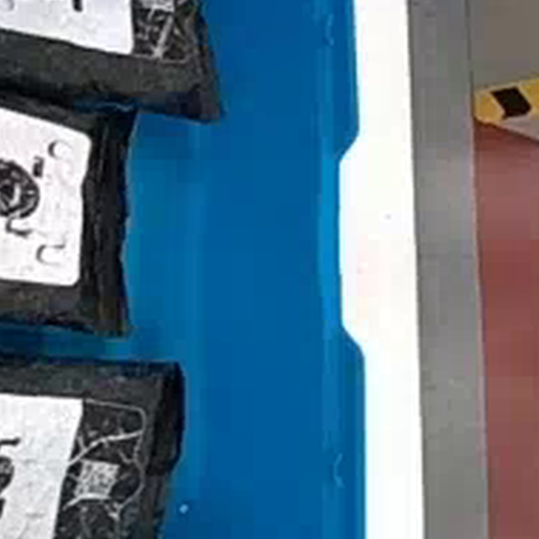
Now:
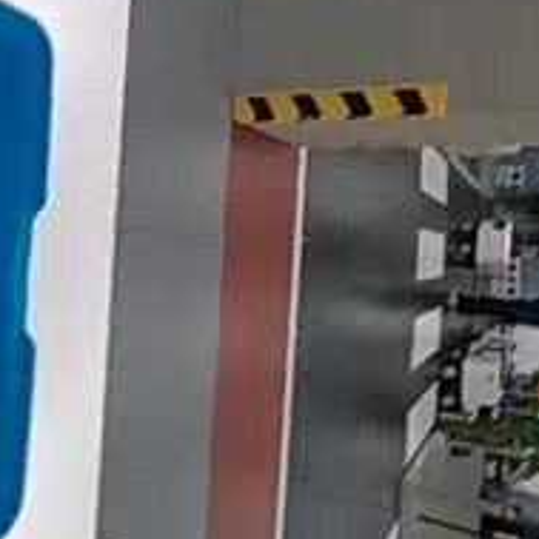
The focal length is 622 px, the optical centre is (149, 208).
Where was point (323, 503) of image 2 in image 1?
out of view
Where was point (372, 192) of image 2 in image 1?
out of view
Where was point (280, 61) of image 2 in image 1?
[533, 42]
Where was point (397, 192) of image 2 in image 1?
out of view
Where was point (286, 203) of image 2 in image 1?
out of view
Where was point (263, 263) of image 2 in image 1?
[532, 286]
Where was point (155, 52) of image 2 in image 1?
hidden
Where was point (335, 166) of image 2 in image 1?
out of view
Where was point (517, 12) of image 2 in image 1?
out of view
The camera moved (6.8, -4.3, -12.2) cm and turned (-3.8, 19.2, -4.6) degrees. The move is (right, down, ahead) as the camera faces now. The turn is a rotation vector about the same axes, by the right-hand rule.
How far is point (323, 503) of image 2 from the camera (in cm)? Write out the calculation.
Same point in image 1: out of view, so can't triangulate
Depth ≈ 390.1 cm
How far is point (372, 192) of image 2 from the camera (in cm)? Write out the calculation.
Same point in image 1: out of view, so can't triangulate
Depth ≈ 464.9 cm
